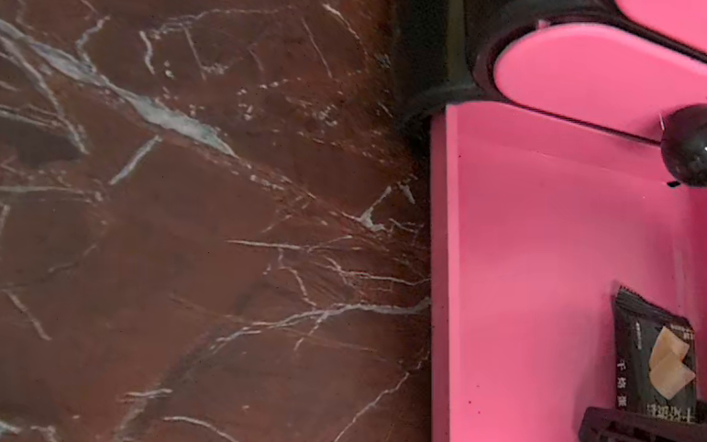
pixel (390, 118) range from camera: 0.280 m
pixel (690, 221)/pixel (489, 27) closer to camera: pixel (489, 27)
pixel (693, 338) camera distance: 0.275 m
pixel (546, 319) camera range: 0.266 m
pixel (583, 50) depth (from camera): 0.184 m
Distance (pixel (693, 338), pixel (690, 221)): 0.065 m
